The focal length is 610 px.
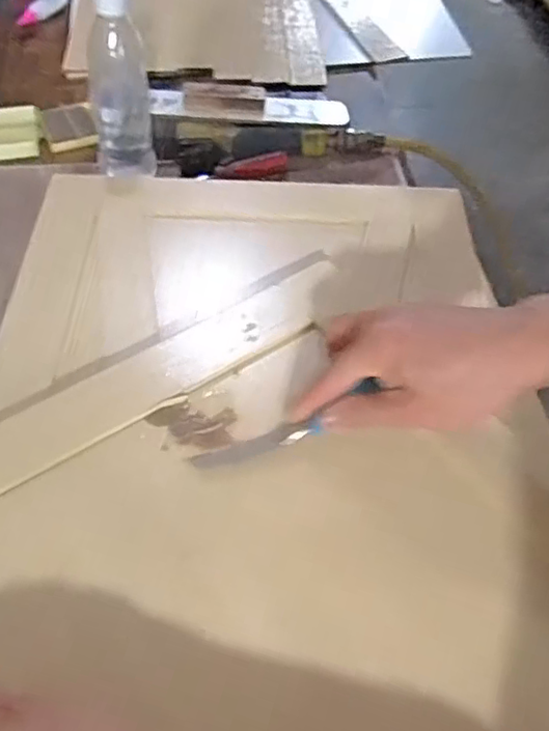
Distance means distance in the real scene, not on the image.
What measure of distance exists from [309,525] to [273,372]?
11.3cm

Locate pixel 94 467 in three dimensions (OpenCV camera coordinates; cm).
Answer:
(-11.6, 6.6, 39.1)

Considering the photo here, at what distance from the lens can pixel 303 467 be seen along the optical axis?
0.395 m

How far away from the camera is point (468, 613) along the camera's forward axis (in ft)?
1.136

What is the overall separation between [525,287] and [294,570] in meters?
1.916

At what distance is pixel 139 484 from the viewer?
0.387 meters

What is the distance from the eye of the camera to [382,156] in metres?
0.744

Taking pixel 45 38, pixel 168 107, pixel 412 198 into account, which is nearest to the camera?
pixel 412 198

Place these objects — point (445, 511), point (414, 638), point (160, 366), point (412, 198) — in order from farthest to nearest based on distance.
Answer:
point (412, 198), point (160, 366), point (445, 511), point (414, 638)

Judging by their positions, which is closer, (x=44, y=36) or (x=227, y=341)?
(x=227, y=341)

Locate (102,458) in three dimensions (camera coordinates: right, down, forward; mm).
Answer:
(-113, 62, 396)

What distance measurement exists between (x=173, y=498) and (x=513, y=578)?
0.211 metres

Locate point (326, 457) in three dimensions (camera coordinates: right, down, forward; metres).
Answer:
(0.034, 0.061, 0.399)

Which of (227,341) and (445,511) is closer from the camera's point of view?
(445,511)

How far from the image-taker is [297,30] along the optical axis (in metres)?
0.899

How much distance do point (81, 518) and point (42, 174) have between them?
1.557 feet

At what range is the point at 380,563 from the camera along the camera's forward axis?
1.195 ft

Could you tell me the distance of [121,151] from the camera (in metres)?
0.661

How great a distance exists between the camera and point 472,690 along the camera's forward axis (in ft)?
1.051

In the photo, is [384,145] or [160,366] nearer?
[160,366]

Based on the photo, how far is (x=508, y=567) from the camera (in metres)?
0.360

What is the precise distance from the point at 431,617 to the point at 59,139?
658mm

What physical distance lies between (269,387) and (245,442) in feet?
0.149
